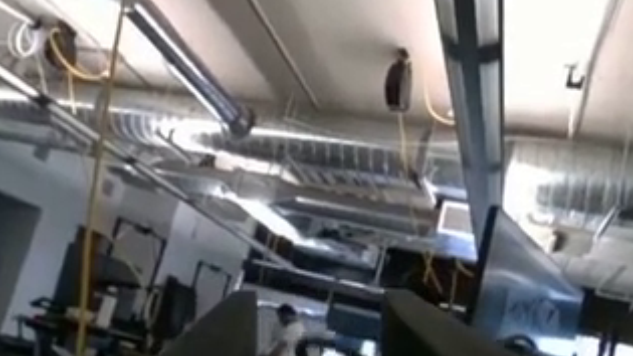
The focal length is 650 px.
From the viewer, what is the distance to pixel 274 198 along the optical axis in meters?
5.371

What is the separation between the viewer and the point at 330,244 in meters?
5.436

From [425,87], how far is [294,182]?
1561 mm

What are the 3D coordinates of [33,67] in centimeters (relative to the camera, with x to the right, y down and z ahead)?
(-205.3, -80.1, 459.1)

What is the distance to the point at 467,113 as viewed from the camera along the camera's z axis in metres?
3.050

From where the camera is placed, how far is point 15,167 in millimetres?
5440

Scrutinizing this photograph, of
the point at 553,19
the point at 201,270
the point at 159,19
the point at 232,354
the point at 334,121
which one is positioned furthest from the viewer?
the point at 201,270

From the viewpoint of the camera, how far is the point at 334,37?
12.533 feet

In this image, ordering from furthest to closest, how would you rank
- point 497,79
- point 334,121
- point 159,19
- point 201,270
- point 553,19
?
point 201,270 > point 334,121 > point 159,19 > point 553,19 > point 497,79

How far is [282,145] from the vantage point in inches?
187.18

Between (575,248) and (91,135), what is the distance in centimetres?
381.5

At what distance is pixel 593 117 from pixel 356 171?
1639 mm

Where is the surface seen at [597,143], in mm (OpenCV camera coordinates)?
(1681, -199, 4083)

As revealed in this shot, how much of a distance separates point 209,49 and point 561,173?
230.2cm

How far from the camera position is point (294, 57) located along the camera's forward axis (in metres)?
4.115

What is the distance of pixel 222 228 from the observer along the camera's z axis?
5.386 meters

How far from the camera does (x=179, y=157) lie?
5.320m

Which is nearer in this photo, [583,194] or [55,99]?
[583,194]

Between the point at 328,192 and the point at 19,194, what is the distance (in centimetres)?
264.9

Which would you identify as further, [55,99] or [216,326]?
[55,99]

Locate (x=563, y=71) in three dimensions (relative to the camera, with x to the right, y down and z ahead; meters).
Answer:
(1.293, -0.557, 3.589)

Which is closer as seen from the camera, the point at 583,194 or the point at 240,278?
the point at 583,194

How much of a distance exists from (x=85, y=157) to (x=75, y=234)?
2.219ft
